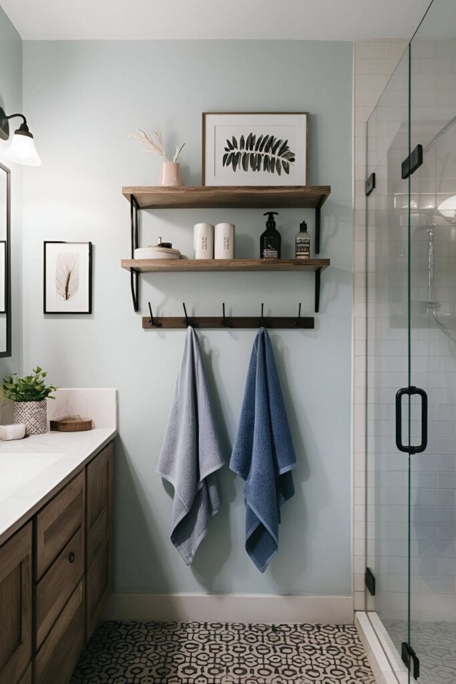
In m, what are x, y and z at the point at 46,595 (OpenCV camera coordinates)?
(-0.49, 0.69, 1.34)

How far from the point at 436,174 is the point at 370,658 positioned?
1746mm

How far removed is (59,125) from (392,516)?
6.86 ft

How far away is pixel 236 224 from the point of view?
216 centimetres

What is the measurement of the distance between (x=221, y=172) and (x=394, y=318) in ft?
3.15

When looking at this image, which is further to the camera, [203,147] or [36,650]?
[203,147]

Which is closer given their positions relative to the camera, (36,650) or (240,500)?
(36,650)

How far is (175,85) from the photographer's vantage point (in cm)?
214

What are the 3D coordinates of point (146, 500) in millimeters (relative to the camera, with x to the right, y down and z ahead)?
(-359, 698, 2188)

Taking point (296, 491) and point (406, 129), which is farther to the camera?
point (296, 491)

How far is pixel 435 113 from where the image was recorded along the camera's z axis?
1352 millimetres

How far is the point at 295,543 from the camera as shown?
218 cm

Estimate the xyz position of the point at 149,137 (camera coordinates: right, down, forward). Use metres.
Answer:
(-0.34, -0.87, 2.12)

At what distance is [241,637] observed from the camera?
6.75 feet

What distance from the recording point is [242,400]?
2.15 m

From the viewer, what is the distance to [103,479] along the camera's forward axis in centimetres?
198

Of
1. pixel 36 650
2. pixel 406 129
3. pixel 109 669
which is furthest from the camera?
pixel 109 669

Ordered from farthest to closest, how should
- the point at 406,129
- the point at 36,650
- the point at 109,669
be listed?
the point at 109,669 → the point at 406,129 → the point at 36,650

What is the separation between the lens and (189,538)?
2.10 meters

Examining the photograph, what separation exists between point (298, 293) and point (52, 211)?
3.70ft

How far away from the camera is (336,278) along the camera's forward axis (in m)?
2.17

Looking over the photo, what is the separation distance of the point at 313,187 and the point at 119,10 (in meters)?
1.04

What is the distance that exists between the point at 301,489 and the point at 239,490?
10.7 inches
